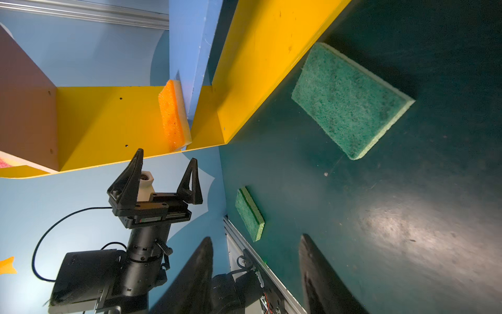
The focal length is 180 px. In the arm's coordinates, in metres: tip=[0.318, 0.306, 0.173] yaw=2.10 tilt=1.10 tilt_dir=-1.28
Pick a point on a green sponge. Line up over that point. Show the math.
Green sponge: at (351, 101)
Spot straight below the gripper: (399, 179)
Error right in the picture ~ -0.044 m
Error up in the picture ~ 0.066 m
Picture right, in the arm's axes = (cos(yaw), sin(yaw)) = (cos(2.10), sin(2.10)) = (-0.505, 0.863)
Picture up, in the arm's axes = (-sin(yaw), cos(yaw)) = (-0.863, -0.505)
Move = error right * picture right + error up * picture up = -0.044 * (-0.505, 0.863) + 0.066 * (-0.863, -0.505) = (-0.035, -0.071) m
New position = tip + move = (0.318, 0.306) + (-0.035, -0.071) = (0.283, 0.235) m
Length of the move = sqrt((-0.035)**2 + (-0.071)**2) = 0.079 m
Lined up before the move (within 0.02 m)? 0.079 >= 0.02, so no
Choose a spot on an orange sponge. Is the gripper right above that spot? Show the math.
Orange sponge: at (171, 104)
Spot straight below the gripper: (399, 179)
Error right in the picture ~ -0.295 m
Error up in the picture ~ 0.058 m
Picture right, in the arm's axes = (cos(yaw), sin(yaw)) = (cos(2.10), sin(2.10)) = (-0.505, 0.863)
Picture up, in the arm's axes = (-sin(yaw), cos(yaw)) = (-0.863, -0.505)
Move = error right * picture right + error up * picture up = -0.295 * (-0.505, 0.863) + 0.058 * (-0.863, -0.505) = (0.099, -0.284) m
New position = tip + move = (0.318, 0.306) + (0.099, -0.284) = (0.417, 0.022) m
Length of the move = sqrt(0.099**2 + (-0.284)**2) = 0.301 m
Lined up (within 0.02 m)? 0.301 >= 0.02, so no
